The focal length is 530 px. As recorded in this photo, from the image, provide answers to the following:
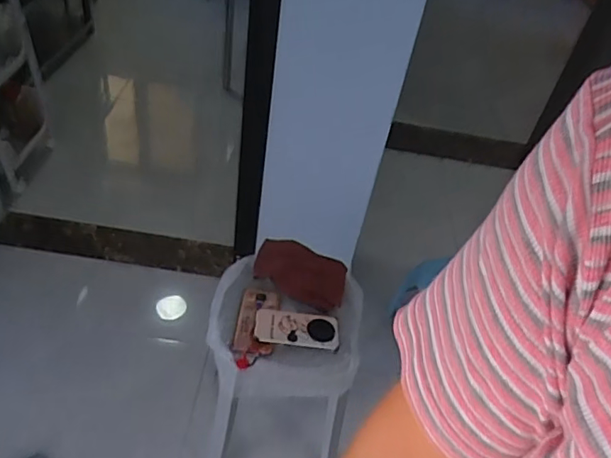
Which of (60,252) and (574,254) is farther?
(60,252)

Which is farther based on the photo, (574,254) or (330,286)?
(330,286)

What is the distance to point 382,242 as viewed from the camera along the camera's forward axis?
7.004 ft

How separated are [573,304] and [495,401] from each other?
0.07 meters

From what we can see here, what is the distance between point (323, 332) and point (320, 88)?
525mm

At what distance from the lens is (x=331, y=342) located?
1.04 meters

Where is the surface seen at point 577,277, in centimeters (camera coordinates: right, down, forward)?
(10.5, 1.9, 20.2)

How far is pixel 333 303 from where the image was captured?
3.723 feet

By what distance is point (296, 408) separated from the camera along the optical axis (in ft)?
4.29

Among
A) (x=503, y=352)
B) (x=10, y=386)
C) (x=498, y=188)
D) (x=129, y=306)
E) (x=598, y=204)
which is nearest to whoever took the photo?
(x=598, y=204)

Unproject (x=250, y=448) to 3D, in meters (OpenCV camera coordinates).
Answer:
(-0.130, 0.524, 1.281)

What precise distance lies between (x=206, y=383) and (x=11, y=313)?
25.56 inches

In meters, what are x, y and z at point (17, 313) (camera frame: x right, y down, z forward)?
(-0.817, 0.241, 1.547)

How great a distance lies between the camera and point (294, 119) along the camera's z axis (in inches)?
49.64

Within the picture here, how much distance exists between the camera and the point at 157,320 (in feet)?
5.25

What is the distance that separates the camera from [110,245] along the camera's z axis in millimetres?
1781

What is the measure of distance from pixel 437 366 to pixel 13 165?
1967 millimetres

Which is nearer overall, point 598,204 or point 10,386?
point 598,204

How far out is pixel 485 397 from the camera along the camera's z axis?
9.91 inches

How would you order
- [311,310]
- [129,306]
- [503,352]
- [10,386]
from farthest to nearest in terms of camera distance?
[129,306], [10,386], [311,310], [503,352]

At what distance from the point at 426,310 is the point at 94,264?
1585 mm

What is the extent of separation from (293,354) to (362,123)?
63.5cm

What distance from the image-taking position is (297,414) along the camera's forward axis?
4.275 ft
